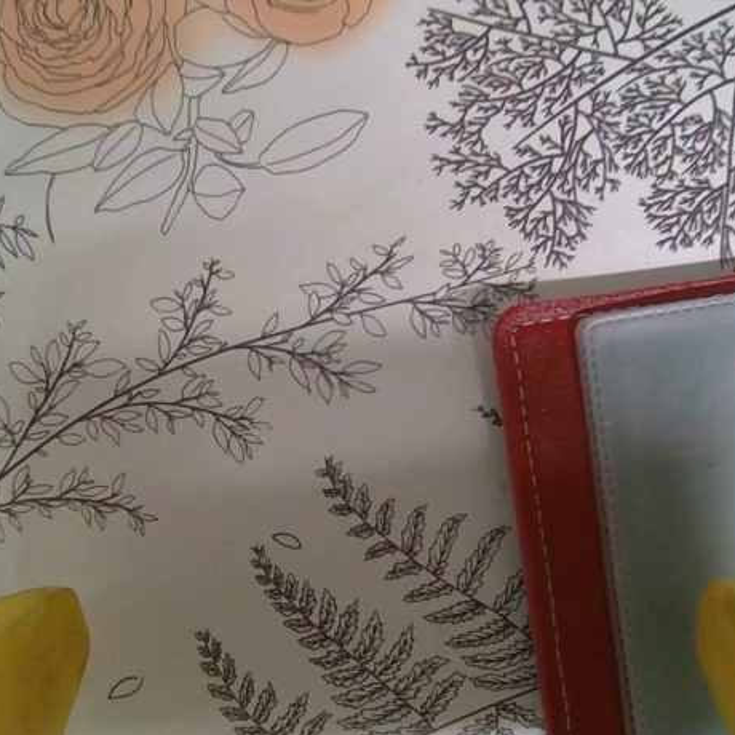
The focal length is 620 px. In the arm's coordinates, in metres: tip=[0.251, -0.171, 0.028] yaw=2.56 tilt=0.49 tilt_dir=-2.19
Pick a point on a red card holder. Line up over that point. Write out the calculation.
Red card holder: pixel (532, 342)
Going straight down, the gripper lands at: (390, 583)
Offset right in the image: about 0.024 m
Offset up in the image: about 0.041 m
Image right, in the arm's axes = (cos(yaw), sin(yaw)) = (cos(2.56), sin(2.56)) = (-0.836, 0.549)
Image up, in the arm's axes = (-sin(yaw), cos(yaw)) = (-0.549, -0.836)
Move = offset right * image right + offset up * image up = 0.024 * (-0.836, 0.549) + 0.041 * (-0.549, -0.836) = (-0.043, -0.021) m
Goal = tip + move = (0.251, -0.171) + (-0.043, -0.021) = (0.208, -0.192) m
Distance to move = sqrt((-0.043)^2 + (-0.021)^2) = 0.048 m
Lined up already (within 0.02 m)? 0.048 >= 0.02, so no
